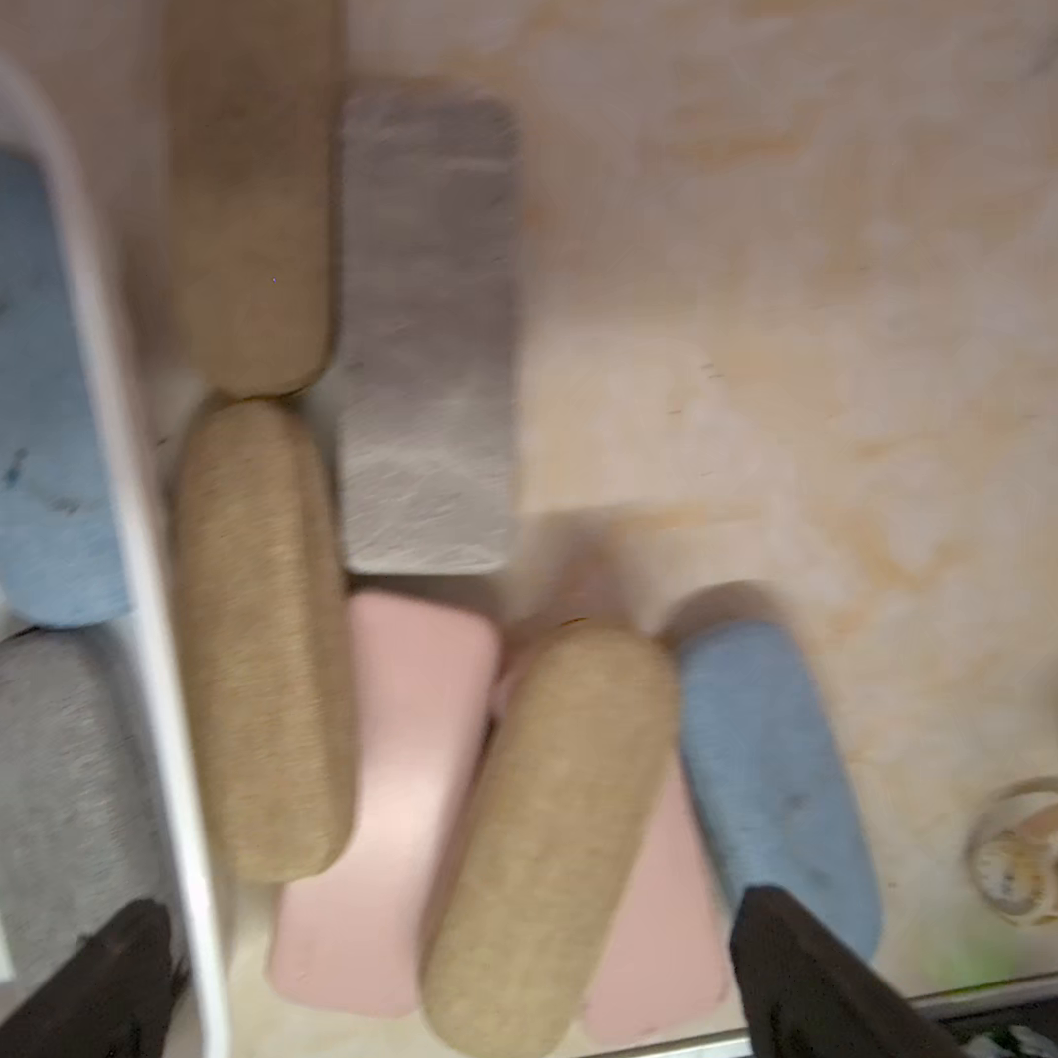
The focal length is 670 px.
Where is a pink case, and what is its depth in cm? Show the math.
Location: (347, 940)
Edges: (337, 1010), (432, 604)
Span in the image = sqrt((432 - 337)^2 + (1010 - 604)^2) = 417 px
True span: about 16.2 cm
Distance = focal length * true span / span in the image = 670 * 16.2 / 417 = 26.0 cm
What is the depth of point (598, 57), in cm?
27.5
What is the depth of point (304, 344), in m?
0.245
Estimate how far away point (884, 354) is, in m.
0.296
